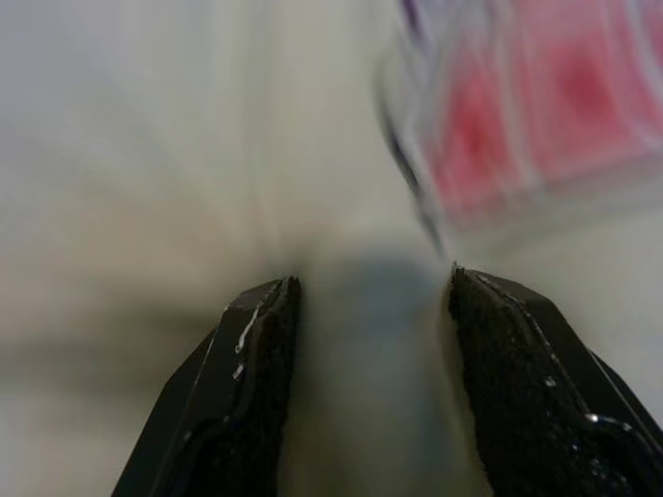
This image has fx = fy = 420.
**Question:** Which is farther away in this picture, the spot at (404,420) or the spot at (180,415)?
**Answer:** the spot at (404,420)

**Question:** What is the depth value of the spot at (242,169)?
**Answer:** around 4.9 inches

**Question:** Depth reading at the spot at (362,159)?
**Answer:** around 5.0 inches

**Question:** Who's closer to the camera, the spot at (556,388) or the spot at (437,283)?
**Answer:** the spot at (556,388)

